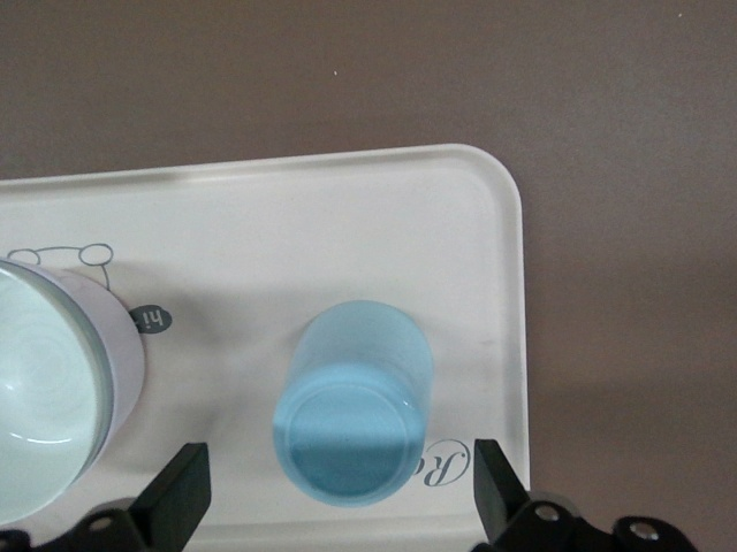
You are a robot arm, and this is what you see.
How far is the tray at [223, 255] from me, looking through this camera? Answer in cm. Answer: ~23.7 cm.
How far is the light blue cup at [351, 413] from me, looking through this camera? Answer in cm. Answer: ~15.5 cm.
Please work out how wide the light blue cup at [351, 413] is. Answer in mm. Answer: ~52 mm.
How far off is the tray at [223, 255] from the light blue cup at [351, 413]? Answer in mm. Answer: ~124 mm.
